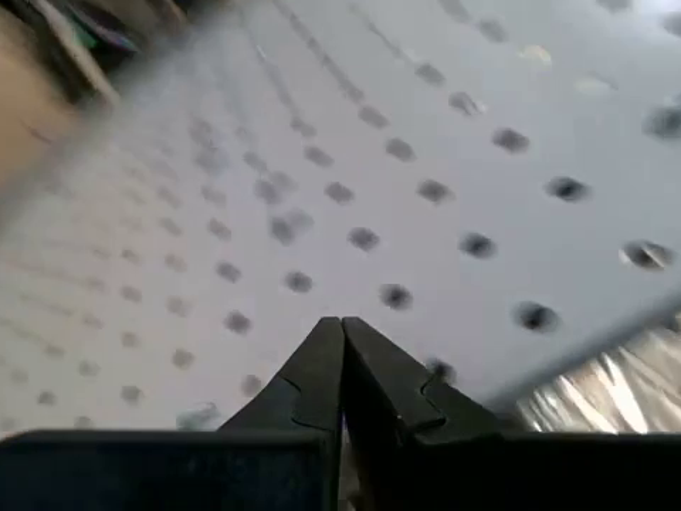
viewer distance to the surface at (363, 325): 3.9 inches
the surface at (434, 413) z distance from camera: 2.5 inches
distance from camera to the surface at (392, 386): 2.8 inches
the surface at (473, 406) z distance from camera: 2.6 inches
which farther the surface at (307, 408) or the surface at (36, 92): the surface at (36, 92)
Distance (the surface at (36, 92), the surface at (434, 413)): 26.5 inches
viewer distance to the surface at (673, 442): 1.5 inches
